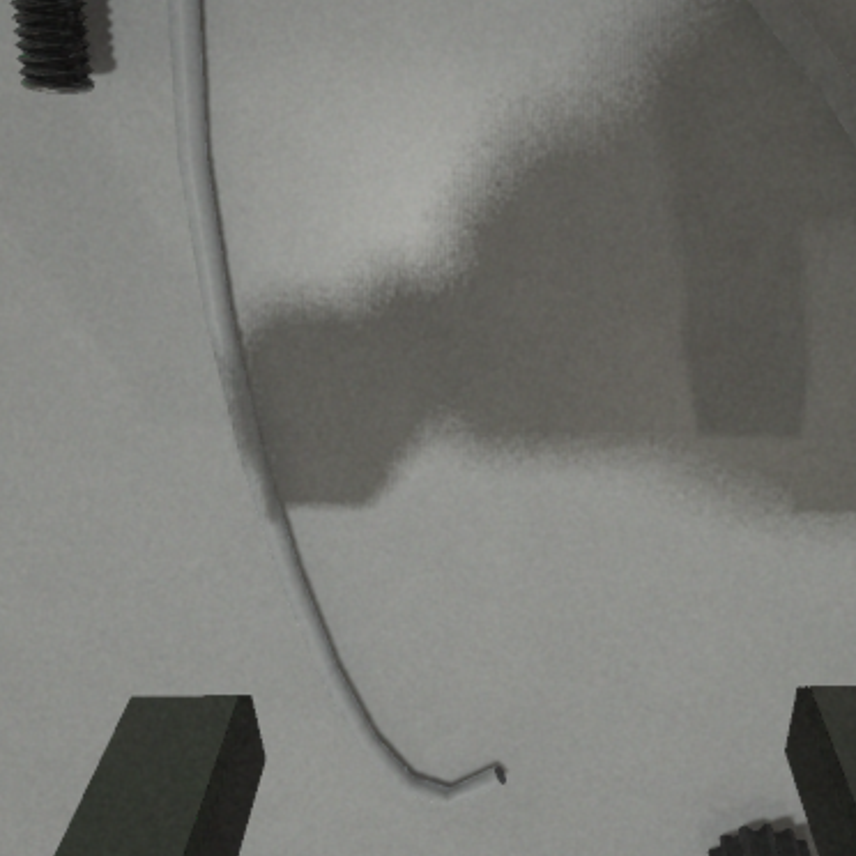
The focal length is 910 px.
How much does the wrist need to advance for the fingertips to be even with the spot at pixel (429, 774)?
4.0cm
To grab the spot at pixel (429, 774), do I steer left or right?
left
